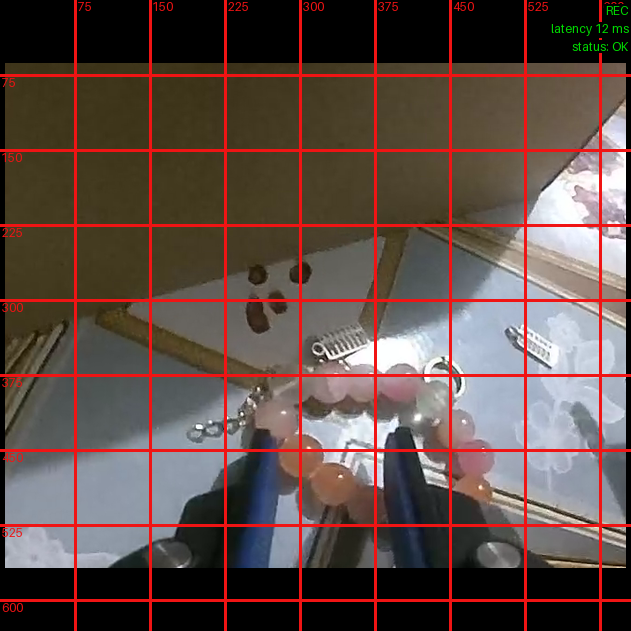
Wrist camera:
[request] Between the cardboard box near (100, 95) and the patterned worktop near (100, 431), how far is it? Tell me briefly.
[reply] About 7.9 centimeters apart.
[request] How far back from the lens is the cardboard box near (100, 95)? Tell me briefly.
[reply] Roughly 7.6 centimeters from the viewpoint.
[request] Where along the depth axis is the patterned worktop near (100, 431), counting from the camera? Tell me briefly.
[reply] 12.5 centimeters, roughly.
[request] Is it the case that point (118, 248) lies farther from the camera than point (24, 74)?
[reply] yep
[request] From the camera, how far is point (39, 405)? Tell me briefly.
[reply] Depth: 12.3 centimeters.
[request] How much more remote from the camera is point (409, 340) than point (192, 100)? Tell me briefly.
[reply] Something like 7.3 centimeters.
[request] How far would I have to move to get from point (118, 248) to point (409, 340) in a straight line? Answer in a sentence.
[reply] My estimate is 8.4 centimeters.
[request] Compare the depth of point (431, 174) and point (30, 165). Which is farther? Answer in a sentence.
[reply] Point (431, 174) is the farther one.
